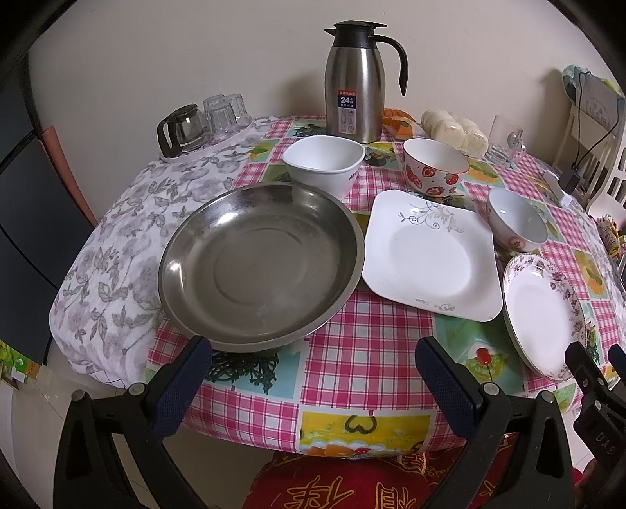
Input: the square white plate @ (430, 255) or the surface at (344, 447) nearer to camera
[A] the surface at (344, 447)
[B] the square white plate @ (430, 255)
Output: A
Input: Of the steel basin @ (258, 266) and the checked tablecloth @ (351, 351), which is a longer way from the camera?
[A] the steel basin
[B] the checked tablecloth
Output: A
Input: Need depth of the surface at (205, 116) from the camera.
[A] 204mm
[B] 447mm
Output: B
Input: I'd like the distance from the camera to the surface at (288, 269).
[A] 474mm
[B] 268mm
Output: B
